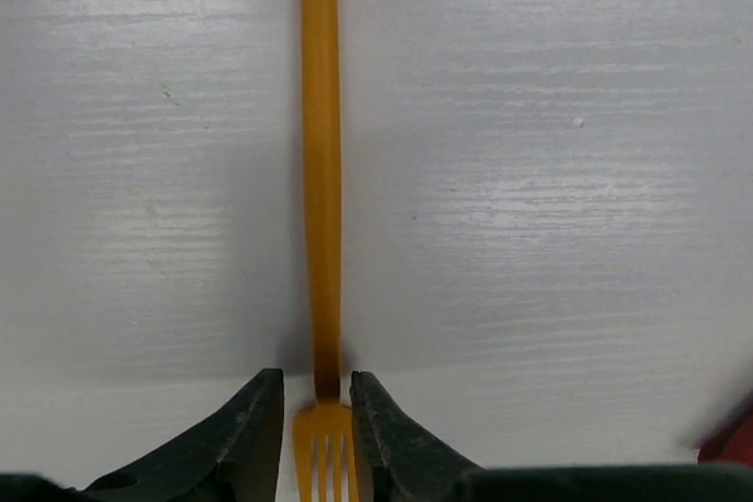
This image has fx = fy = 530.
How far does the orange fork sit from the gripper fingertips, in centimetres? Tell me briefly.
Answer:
approx 1.9 centimeters
